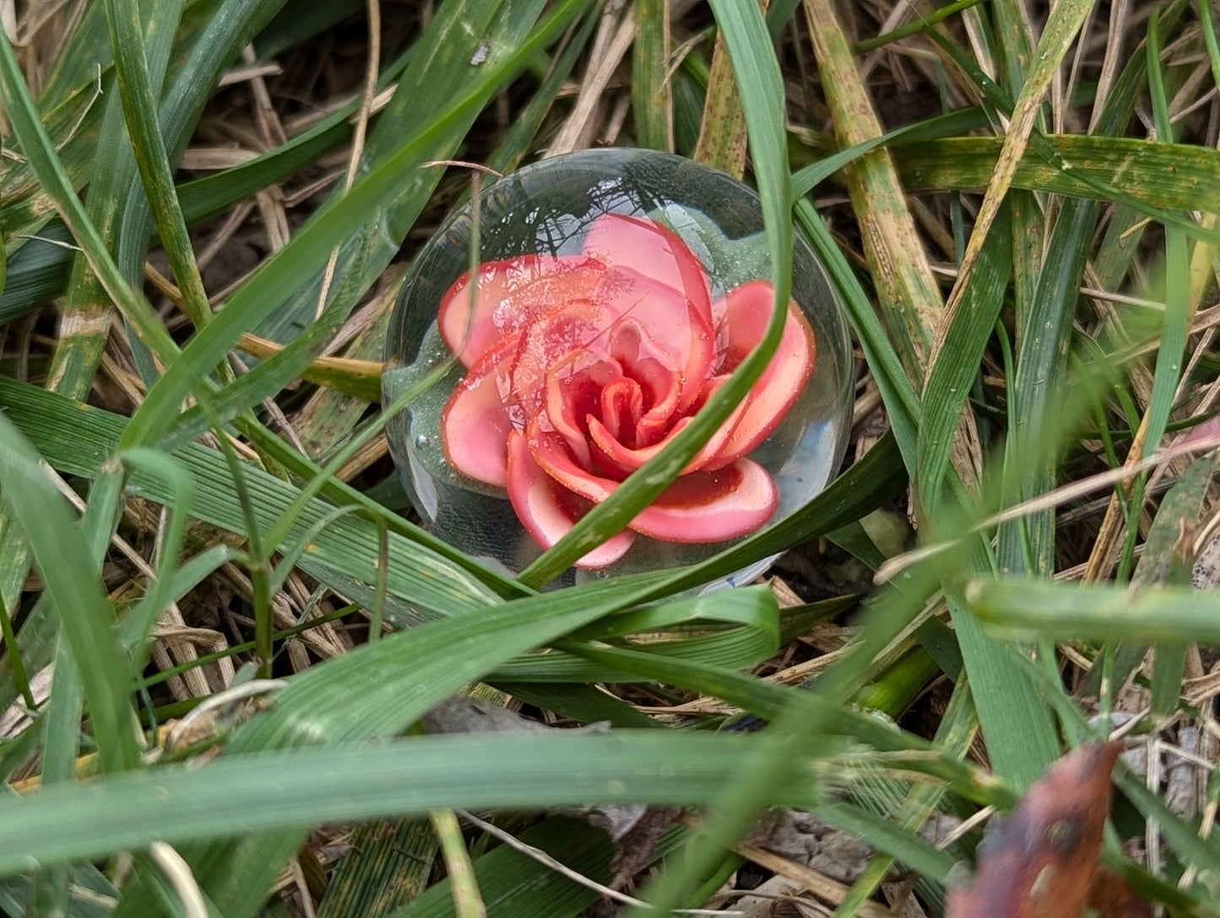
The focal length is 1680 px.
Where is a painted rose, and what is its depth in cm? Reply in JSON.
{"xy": [614, 386], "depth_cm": 21.5}
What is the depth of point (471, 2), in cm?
25.0
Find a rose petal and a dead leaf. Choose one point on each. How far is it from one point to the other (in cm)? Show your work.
Rose petal: pixel (680, 501), depth ≈ 21.6 cm
Dead leaf: pixel (1044, 844), depth ≈ 17.5 cm
Offset in the image plane ≈ 5.0 cm
Depth offset = 21.6 - 17.5 = 4.1 cm
Distance = √(offset in the image plane² + depth offset²) = √(5.0² + 4.1²) = 6.5 cm
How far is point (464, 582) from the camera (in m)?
0.204
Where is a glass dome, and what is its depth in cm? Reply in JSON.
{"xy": [610, 362], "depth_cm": 21.8}
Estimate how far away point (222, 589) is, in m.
0.239
